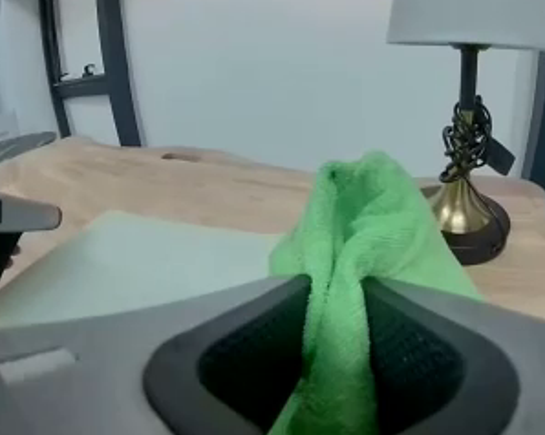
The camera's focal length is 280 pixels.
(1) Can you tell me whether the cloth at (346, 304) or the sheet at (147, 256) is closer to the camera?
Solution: cloth
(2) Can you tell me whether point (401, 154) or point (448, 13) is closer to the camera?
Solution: point (448, 13)
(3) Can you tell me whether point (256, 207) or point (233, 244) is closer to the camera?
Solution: point (233, 244)
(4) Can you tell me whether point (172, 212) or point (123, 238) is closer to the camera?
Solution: point (123, 238)
